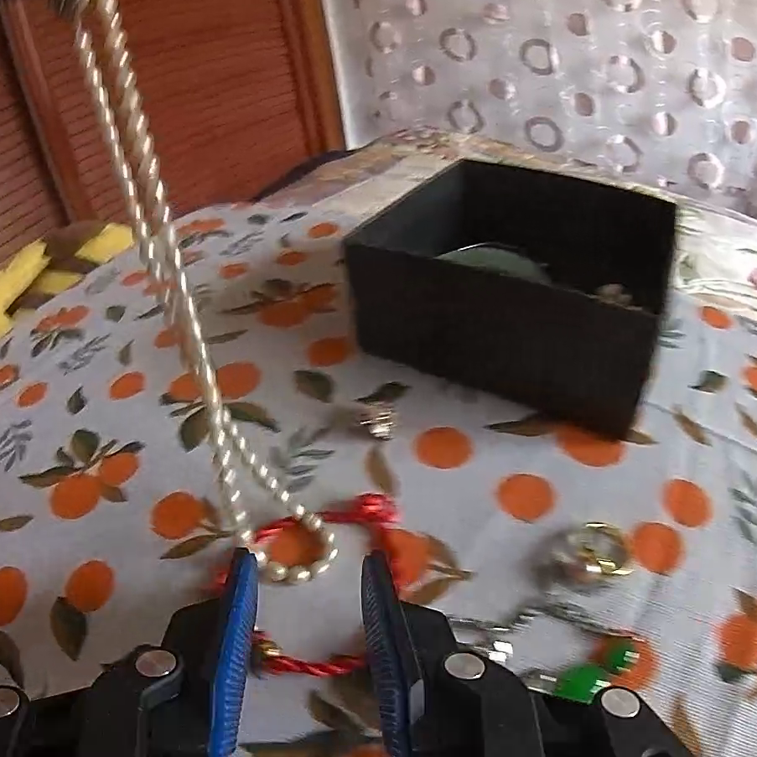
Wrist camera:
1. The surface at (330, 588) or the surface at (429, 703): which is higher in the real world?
surface at (429, 703)
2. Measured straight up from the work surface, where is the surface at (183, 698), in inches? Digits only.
2.6
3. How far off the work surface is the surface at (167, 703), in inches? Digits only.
2.7
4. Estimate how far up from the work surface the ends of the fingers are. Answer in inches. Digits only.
1.0
